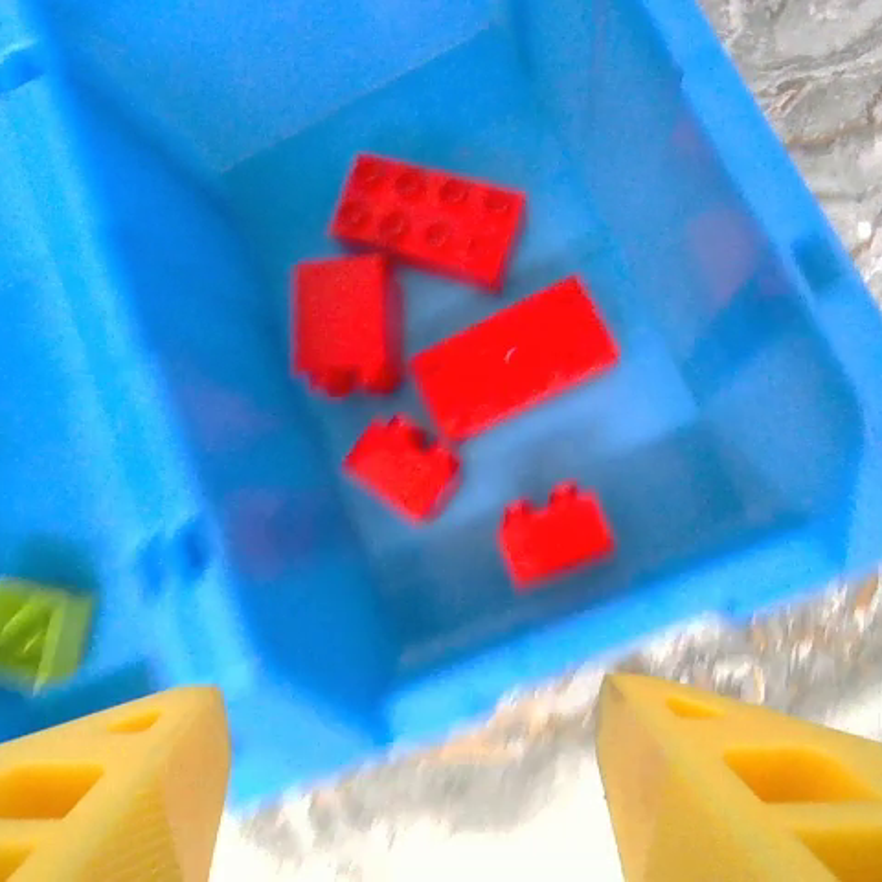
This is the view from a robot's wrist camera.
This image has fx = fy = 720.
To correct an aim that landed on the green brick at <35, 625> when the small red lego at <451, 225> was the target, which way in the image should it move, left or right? Right
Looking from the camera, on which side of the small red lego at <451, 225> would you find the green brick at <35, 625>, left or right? Left
